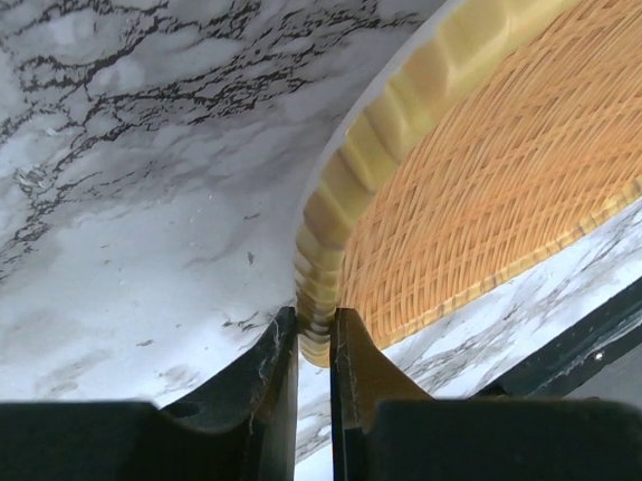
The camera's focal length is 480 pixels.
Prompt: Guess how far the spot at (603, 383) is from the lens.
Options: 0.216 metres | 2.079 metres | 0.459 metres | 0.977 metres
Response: 0.459 metres

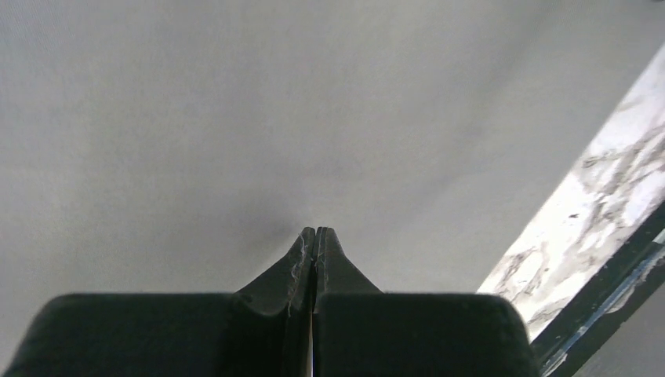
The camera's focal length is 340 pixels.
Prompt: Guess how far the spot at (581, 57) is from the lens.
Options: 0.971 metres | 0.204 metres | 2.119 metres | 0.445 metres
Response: 0.204 metres

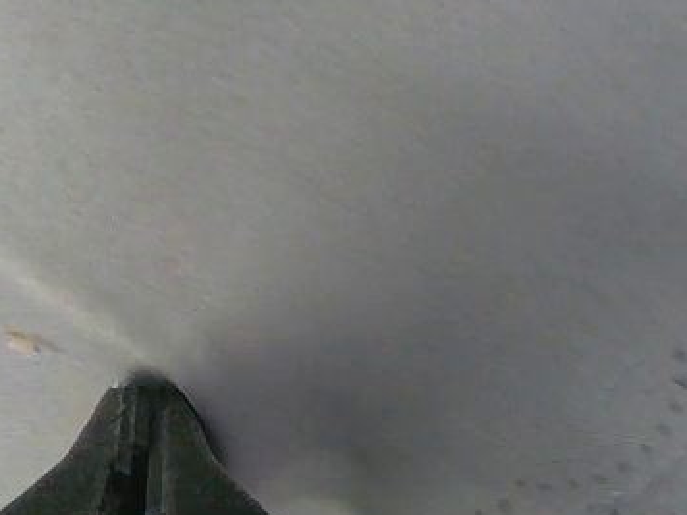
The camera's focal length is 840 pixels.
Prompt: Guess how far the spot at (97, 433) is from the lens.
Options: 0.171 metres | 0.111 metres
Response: 0.111 metres

